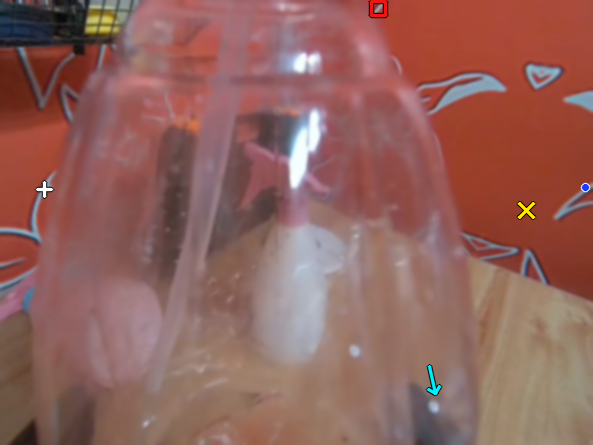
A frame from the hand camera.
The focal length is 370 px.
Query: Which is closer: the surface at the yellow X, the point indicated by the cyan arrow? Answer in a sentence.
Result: Of the surface at the yellow X and the point indicated by the cyan arrow, the camera is closer to the point indicated by the cyan arrow.
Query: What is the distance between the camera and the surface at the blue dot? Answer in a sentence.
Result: The surface at the blue dot has a depth from the camera of 22.6 inches.
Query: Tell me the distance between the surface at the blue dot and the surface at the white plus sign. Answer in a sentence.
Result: A straight line from the surface at the blue dot to the surface at the white plus sign would be 29.0 inches long.
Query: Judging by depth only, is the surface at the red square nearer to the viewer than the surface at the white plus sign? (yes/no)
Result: no
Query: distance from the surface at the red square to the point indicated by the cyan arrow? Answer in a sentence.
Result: The vector from the surface at the red square to the point indicated by the cyan arrow has a length of 22.4 inches.
